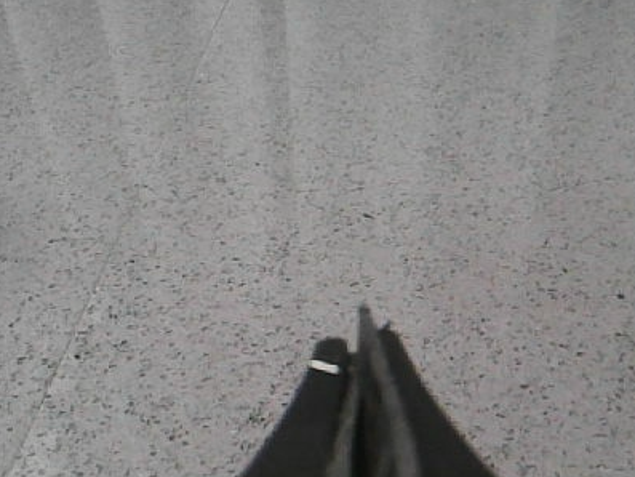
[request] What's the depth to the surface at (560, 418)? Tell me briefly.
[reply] Depth: 29.7 cm.
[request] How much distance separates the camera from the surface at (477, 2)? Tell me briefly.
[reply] I'd say 62.3 cm.
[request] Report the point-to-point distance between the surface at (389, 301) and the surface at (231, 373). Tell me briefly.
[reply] The distance is about 7.7 cm.
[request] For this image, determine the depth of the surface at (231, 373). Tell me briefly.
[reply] Somewhere near 32.0 cm.
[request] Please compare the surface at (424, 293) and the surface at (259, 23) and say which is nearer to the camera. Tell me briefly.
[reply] The surface at (424, 293) is closer to the camera.
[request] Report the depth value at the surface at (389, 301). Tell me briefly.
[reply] I'd say 34.9 cm.
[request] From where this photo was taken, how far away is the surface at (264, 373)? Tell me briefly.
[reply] I'd estimate 31.9 cm.
